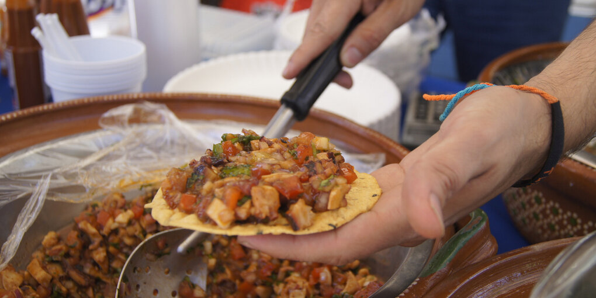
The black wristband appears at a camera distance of 33 cm.
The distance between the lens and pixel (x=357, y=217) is 32 cm.
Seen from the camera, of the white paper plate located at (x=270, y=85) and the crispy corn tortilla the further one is the white paper plate.
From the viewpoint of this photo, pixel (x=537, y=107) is 32 cm away.
